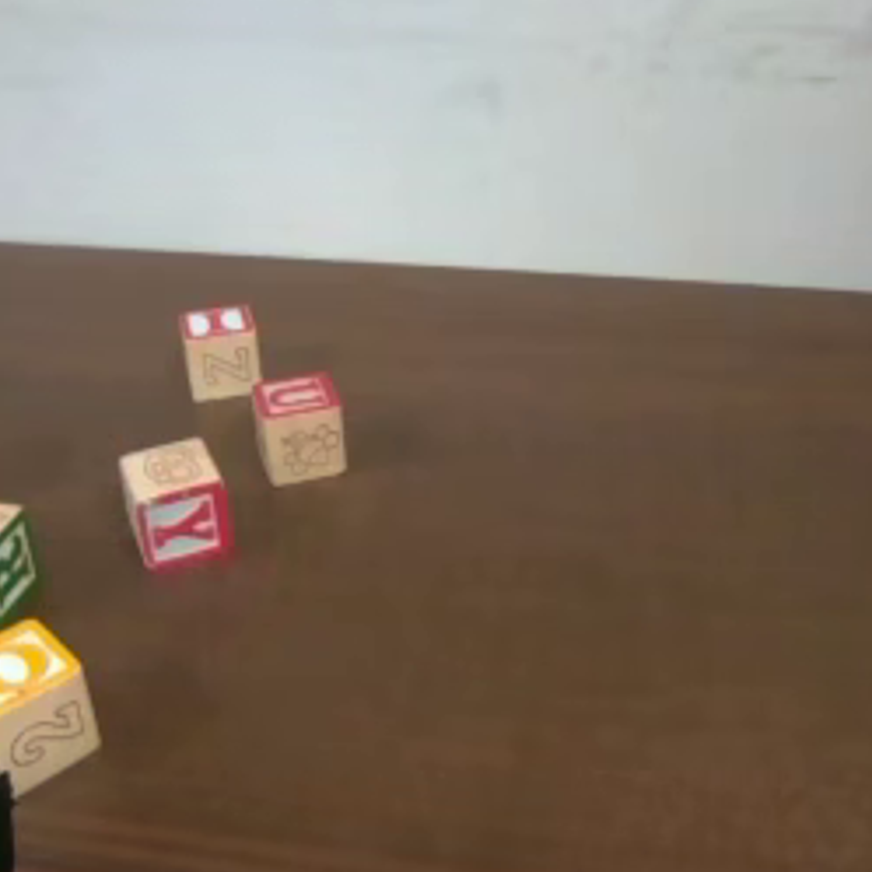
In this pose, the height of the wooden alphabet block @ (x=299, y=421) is 3.2 centimeters.
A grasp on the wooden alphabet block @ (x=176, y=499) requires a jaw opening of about 3.3 centimeters.
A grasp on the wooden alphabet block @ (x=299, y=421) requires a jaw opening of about 3.2 centimeters.
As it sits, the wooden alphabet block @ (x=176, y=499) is 3.2 centimeters tall.
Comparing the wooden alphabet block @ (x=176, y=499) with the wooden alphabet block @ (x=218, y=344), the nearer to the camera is the wooden alphabet block @ (x=176, y=499).
